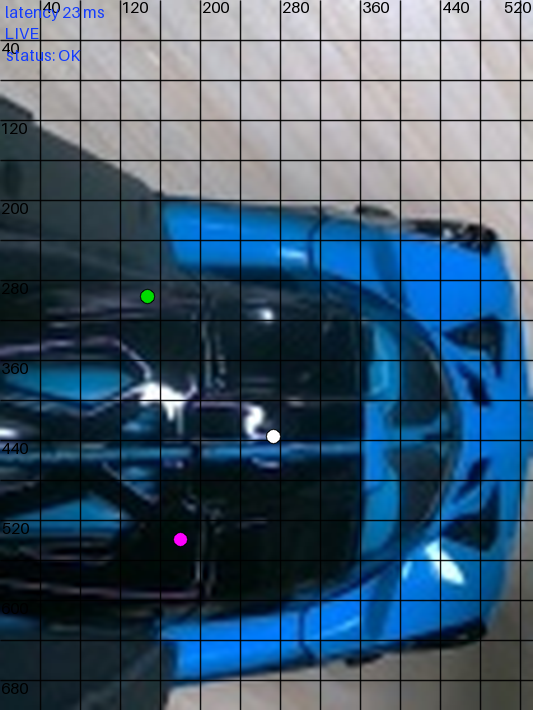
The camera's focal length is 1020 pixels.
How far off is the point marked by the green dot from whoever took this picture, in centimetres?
10.0 cm
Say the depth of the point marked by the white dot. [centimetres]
10.8 cm
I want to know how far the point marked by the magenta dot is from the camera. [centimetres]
10.1 cm
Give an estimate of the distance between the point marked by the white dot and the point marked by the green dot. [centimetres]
2.1 cm
